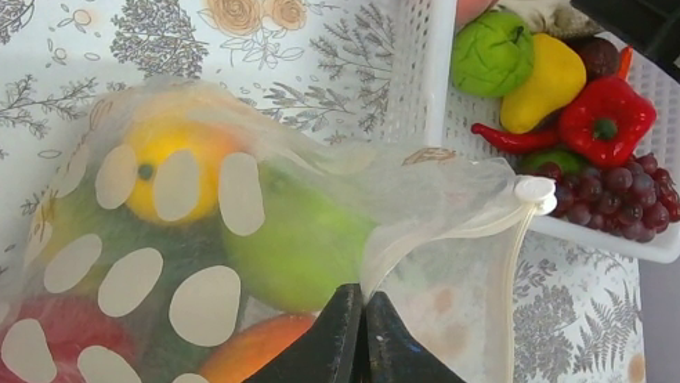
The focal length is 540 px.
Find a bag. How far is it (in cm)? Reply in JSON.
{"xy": [134, 292], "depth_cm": 21.9}
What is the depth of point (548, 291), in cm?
57.4
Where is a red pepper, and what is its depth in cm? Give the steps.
Pixel: (604, 123)
Edges: (581, 153), (632, 90)
Size in the image = sqrt((632 - 581)^2 + (153 - 90)^2) = 81 px
Real size: about 6.8 cm
Depth = focal length * real size / size in the image = 540 * 6.8 / 81 = 45.3 cm
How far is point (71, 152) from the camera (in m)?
0.311
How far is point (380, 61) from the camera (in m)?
0.443
